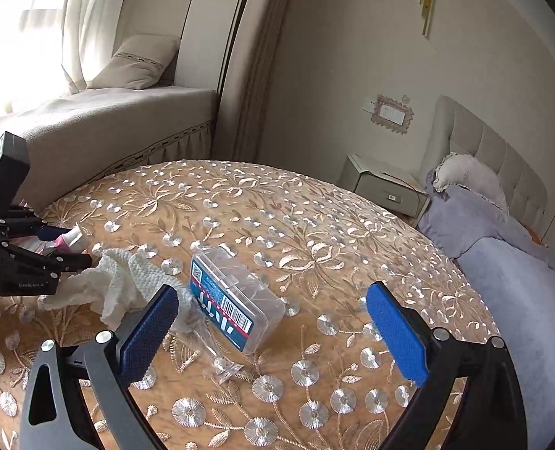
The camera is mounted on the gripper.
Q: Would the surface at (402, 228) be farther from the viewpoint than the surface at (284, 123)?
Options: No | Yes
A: No
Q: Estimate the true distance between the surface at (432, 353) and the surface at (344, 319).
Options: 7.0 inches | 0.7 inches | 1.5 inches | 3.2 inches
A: 7.0 inches
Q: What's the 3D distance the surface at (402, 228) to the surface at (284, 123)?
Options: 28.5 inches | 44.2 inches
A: 44.2 inches
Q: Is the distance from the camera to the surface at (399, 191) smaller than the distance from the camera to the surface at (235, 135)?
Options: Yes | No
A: No
